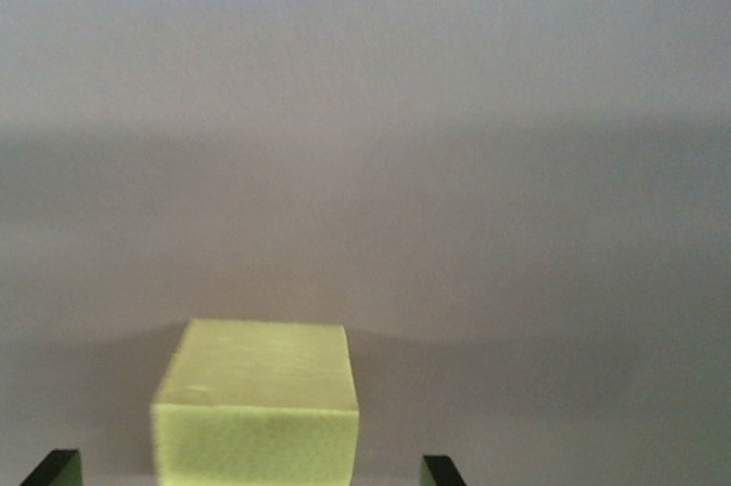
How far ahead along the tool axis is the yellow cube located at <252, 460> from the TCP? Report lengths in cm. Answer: 0.5
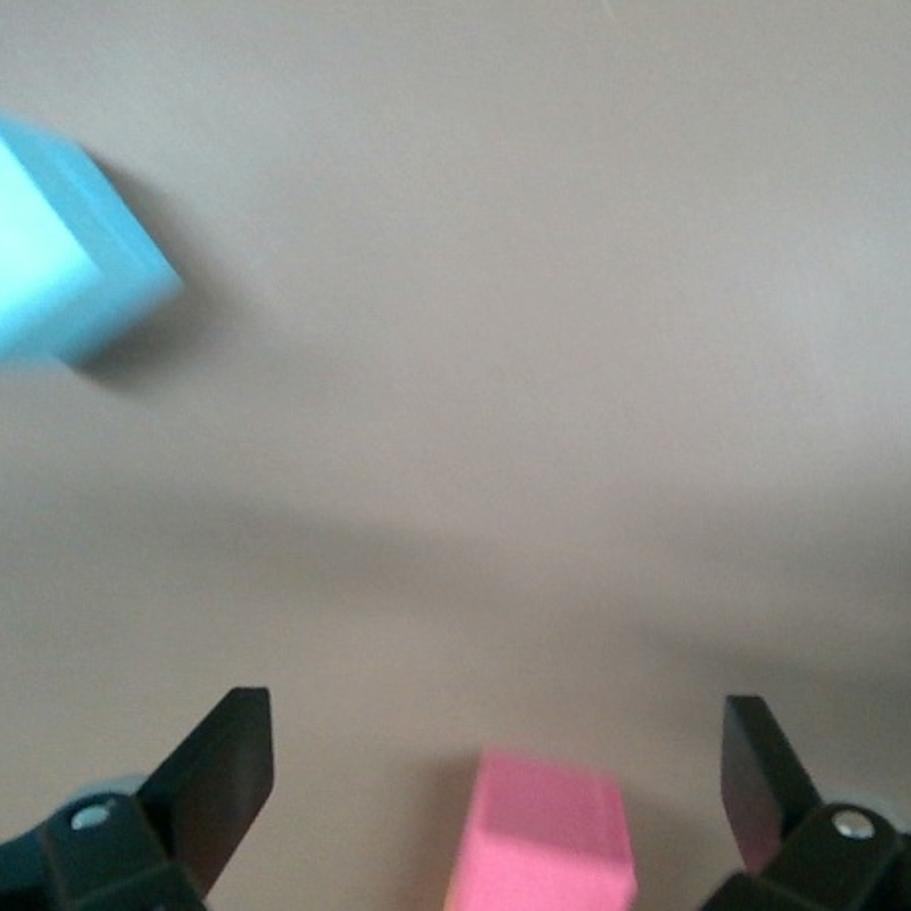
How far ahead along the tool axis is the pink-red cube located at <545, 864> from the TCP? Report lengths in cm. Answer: 10.8
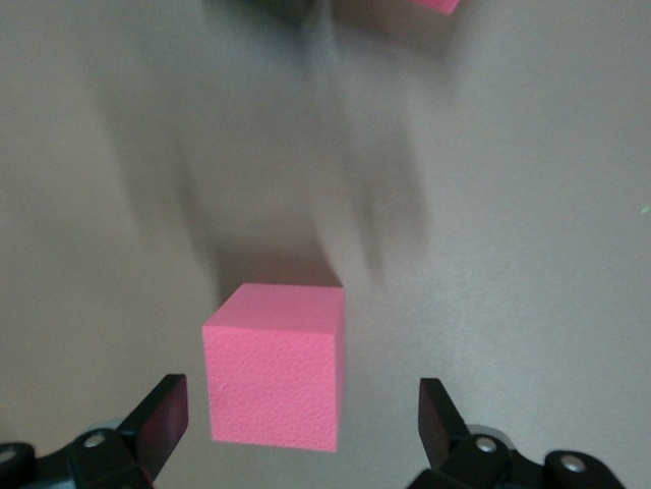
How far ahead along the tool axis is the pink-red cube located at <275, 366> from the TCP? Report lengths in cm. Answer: 0.8
